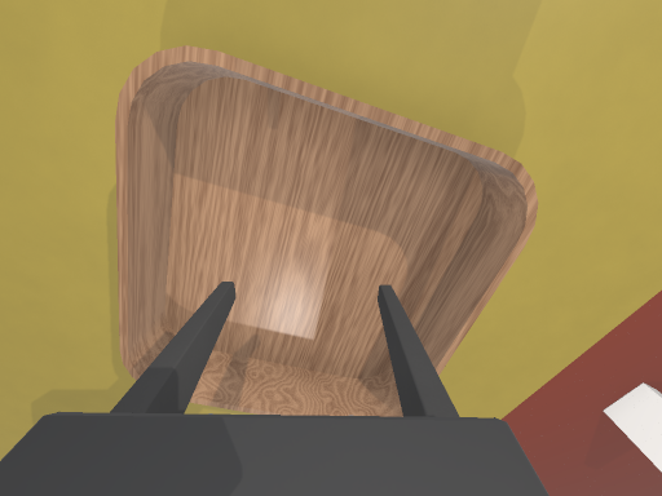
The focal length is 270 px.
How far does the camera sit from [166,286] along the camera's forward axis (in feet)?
0.834

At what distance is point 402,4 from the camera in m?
0.173

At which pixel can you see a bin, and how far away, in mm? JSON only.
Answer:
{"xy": [300, 231], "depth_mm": 234}

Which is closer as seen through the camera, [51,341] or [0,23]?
[0,23]

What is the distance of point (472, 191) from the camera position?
0.222m

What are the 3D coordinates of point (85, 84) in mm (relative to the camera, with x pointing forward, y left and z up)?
(189, 169, 112)

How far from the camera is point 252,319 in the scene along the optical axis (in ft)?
0.897

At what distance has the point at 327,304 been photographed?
0.876ft

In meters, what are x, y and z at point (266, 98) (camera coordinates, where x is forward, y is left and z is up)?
(0.192, 0.045, 0.104)

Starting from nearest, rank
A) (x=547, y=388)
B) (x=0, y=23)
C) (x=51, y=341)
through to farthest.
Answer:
(x=0, y=23) → (x=51, y=341) → (x=547, y=388)

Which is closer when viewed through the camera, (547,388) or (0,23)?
(0,23)

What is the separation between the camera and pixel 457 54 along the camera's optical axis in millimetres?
185

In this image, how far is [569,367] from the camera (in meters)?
1.659

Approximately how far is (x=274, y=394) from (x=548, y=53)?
35.0 cm

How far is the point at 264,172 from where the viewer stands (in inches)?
8.38

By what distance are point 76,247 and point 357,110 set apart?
0.868 ft

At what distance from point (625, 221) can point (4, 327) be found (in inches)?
23.41

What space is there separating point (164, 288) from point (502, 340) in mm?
346
